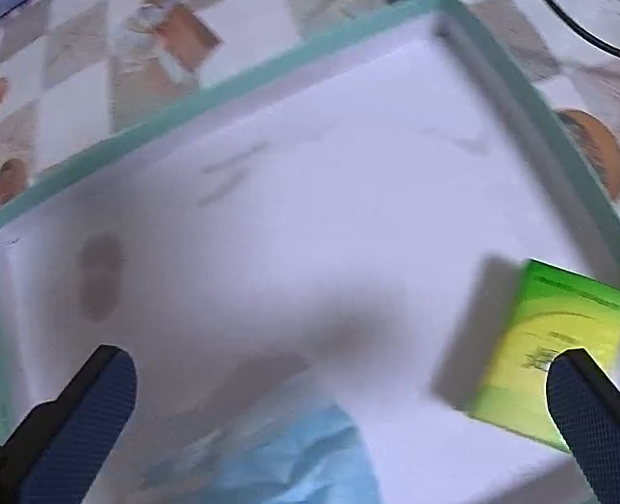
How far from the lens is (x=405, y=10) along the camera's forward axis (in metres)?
0.216

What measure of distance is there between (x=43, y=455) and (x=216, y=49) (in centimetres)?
25.2

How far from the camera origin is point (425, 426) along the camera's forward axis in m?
0.186

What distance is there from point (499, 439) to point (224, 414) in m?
0.116

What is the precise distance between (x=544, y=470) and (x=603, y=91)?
182 mm

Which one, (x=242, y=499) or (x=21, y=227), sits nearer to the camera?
(x=242, y=499)

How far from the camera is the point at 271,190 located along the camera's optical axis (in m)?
0.232

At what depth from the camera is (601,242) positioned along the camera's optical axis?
0.176 metres

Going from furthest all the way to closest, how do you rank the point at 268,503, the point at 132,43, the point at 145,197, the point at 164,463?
the point at 132,43, the point at 145,197, the point at 164,463, the point at 268,503

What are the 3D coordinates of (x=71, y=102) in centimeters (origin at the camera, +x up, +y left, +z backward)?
(9.5, 16.0, -29.1)

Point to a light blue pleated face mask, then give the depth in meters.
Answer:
(288,492), 0.160 meters

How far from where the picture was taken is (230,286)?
0.223 metres

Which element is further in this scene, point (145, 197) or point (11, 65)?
point (11, 65)

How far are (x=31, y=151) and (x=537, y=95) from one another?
301mm

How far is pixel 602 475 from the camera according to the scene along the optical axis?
75 mm

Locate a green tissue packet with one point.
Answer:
(550, 347)

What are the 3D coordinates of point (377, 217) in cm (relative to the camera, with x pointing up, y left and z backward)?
(1.5, -2.9, -21.5)

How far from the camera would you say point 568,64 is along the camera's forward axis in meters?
0.218

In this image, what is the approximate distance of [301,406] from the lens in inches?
7.23
